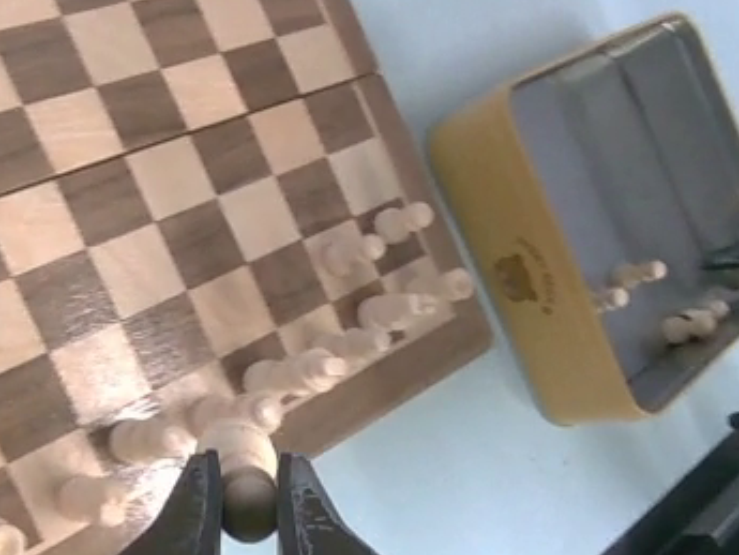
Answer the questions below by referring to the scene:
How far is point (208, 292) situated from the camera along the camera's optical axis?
331 mm

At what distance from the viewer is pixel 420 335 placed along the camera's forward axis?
1.283ft

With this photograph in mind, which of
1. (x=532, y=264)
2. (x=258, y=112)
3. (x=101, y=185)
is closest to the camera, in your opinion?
(x=101, y=185)

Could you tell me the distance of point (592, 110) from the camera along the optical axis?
53.3 centimetres

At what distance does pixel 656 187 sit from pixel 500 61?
0.135m

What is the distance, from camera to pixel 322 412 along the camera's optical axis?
1.152 ft

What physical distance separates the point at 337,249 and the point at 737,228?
0.297m

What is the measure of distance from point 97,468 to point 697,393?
395mm

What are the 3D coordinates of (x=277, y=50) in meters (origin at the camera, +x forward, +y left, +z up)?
(0.377, 0.042, 0.100)

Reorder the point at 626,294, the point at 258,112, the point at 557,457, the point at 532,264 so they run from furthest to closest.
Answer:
the point at 626,294 → the point at 557,457 → the point at 532,264 → the point at 258,112

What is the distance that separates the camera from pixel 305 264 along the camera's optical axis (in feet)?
1.187

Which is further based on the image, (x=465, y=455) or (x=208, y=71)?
(x=465, y=455)

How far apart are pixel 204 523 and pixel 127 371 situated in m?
0.214

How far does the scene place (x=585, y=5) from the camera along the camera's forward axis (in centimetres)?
56.0

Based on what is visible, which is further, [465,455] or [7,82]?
[465,455]

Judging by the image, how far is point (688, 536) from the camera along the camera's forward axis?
0.515 metres

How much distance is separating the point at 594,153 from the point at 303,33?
8.53 inches

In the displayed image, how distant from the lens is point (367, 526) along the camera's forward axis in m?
0.377

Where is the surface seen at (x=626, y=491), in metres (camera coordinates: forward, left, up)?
(0.487, -0.145, -0.123)

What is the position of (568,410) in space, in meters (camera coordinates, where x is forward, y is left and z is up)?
(0.448, -0.103, -0.070)

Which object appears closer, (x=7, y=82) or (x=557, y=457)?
(x=7, y=82)

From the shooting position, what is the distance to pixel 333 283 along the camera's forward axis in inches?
14.49

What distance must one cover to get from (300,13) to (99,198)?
13.7 cm
